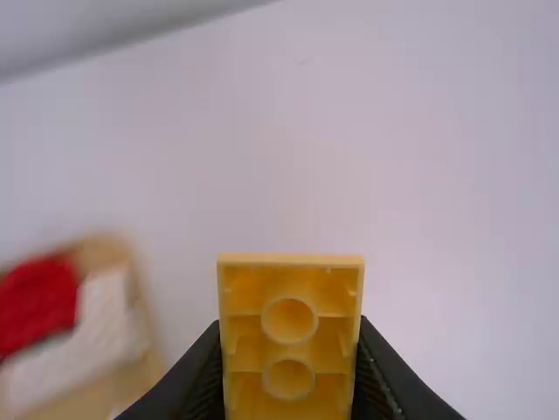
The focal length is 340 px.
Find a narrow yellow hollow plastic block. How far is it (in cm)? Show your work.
Location: (290, 308)
Endpoints: (221, 336), (357, 336)
Apparent span = 357 - 221 = 136 px
Physical span ≈ 3.2 cm
Depth = focal length × physical span / apparent span = 340 × 3.2 / 136 = 8.0 cm
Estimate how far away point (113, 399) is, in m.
0.237
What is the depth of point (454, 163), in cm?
29.8
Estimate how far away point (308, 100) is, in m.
0.318
